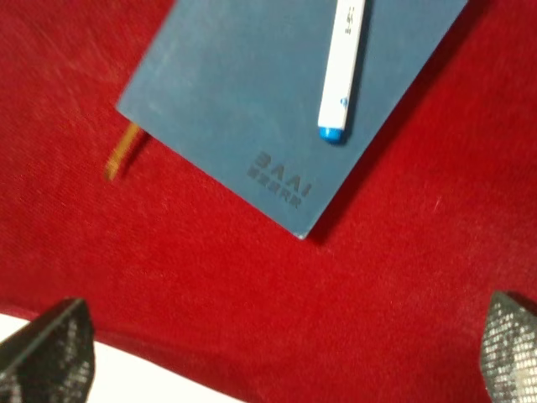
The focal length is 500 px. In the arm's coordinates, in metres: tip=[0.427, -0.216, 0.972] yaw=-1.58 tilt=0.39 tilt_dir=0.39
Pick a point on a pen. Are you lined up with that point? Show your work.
Pen: pixel (336, 107)
Spot straight below the gripper: (325, 237)
Error right in the picture ≈ 0.008 m
Error up in the picture ≈ 0.083 m
Picture right, in the arm's axes = (cos(yaw), sin(yaw)) = (cos(-1.58), sin(-1.58)) = (-0.009, -1.000)
Picture up, in the arm's axes = (-sin(yaw), cos(yaw)) = (1.000, -0.009)
Move = error right × picture right + error up × picture up = 0.008 × (-0.009, -1.000) + 0.083 × (1.000, -0.009) = (0.083, -0.009) m
Target = tip + move = (0.427, -0.216) + (0.083, -0.009) = (0.510, -0.225) m
Length of the move = √(0.083² + (-0.009)²) = 0.083 m
Lined up (within 0.02 m)? 0.083 ≥ 0.02, so no
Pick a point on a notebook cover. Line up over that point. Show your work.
Notebook cover: pixel (224, 87)
Spot straight below the gripper: (325, 237)
Error right in the picture ≈ -0.065 m
Error up in the picture ≈ 0.100 m
Picture right, in the arm's axes = (cos(yaw), sin(yaw)) = (cos(-1.58), sin(-1.58)) = (-0.009, -1.000)
Picture up, in the arm's axes = (-sin(yaw), cos(yaw)) = (1.000, -0.009)
Move = error right × picture right + error up × picture up = -0.065 × (-0.009, -1.000) + 0.100 × (1.000, -0.009) = (0.101, 0.064) m
Target = tip + move = (0.427, -0.216) + (0.101, 0.064) = (0.528, -0.152) m
Length of the move = √(0.101² + 0.064²) = 0.120 m
Lined up before moving (within 0.02 m)? 0.120 ≥ 0.02, so no
